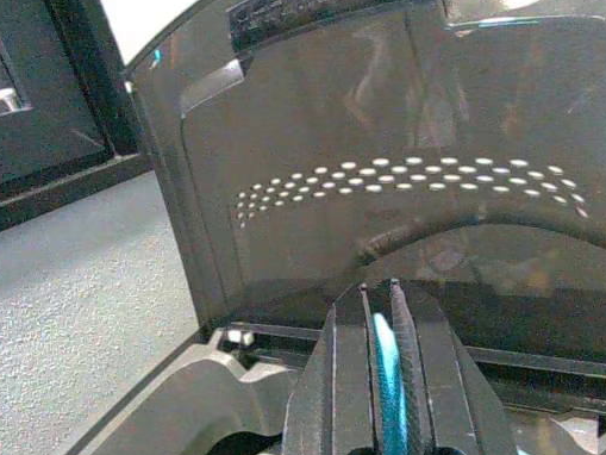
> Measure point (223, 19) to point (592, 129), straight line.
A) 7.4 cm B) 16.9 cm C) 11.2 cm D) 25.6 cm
D) 25.6 cm
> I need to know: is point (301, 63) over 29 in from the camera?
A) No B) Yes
A) No
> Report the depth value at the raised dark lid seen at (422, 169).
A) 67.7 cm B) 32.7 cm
B) 32.7 cm
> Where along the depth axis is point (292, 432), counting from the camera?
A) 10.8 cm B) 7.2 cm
B) 7.2 cm
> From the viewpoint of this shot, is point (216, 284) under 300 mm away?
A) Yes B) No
B) No
